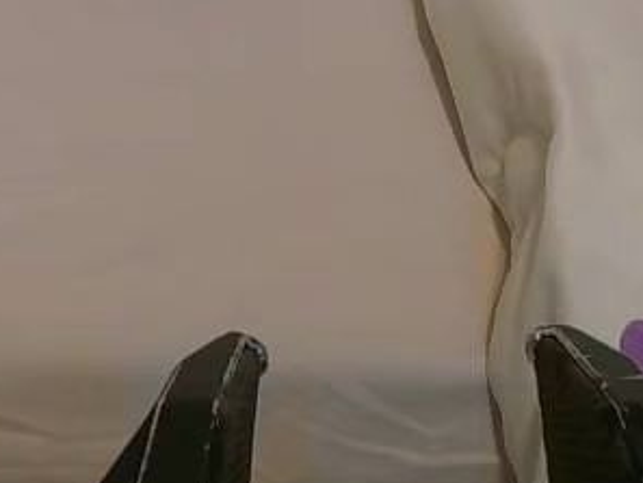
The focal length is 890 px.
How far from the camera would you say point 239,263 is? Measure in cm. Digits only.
25.2

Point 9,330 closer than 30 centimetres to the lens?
yes

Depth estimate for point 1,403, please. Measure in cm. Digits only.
24.5

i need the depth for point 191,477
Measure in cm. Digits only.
7.9

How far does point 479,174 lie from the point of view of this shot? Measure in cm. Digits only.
26.6

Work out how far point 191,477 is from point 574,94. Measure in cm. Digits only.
19.2

